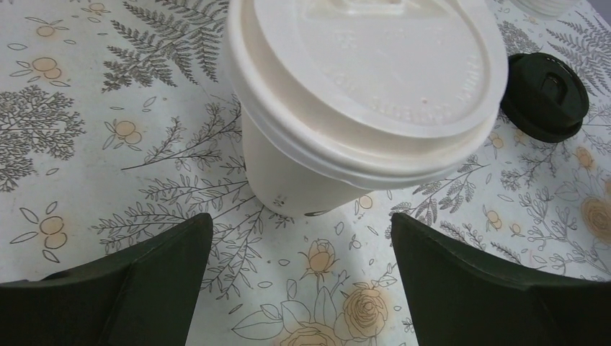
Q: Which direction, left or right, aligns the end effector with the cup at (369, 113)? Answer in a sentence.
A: I'm going with right.
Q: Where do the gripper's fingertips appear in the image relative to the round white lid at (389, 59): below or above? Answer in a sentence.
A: In the image, the gripper's fingertips are below the round white lid at (389, 59).
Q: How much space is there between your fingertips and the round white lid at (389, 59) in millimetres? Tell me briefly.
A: approx 87 mm
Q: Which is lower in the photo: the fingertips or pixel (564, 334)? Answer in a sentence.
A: In the photo, pixel (564, 334) appears lower than the fingertips.
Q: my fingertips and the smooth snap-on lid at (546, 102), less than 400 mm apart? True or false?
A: true
